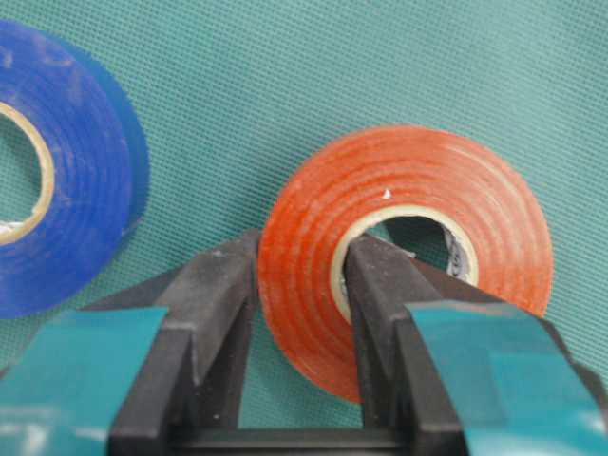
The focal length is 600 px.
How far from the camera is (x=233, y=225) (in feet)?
0.56

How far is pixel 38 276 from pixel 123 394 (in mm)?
94

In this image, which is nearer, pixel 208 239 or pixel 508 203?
pixel 508 203

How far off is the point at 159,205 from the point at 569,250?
0.12 meters

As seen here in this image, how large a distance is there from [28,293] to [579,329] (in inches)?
6.02

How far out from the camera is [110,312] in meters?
0.09

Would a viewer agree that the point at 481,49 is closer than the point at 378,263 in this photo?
No

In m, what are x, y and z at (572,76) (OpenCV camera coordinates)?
(0.075, -0.040, 0.163)

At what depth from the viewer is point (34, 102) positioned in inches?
5.76

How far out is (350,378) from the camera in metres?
0.15

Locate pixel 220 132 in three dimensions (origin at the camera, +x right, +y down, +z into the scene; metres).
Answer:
(-0.020, -0.025, 0.166)

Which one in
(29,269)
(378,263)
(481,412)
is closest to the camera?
(481,412)

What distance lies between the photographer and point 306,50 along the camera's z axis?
0.16 meters

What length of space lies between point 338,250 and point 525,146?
66mm

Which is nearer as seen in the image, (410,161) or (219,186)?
(410,161)

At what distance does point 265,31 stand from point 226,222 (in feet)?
0.17

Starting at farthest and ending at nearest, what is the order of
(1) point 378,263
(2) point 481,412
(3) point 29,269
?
(3) point 29,269 > (1) point 378,263 > (2) point 481,412

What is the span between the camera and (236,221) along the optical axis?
17.0 cm

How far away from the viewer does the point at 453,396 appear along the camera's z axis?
0.232ft

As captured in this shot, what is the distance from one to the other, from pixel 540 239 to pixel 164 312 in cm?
8.8

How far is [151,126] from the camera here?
0.545 feet

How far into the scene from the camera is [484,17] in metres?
0.16

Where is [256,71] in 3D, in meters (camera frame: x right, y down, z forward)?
(-0.010, -0.041, 0.163)
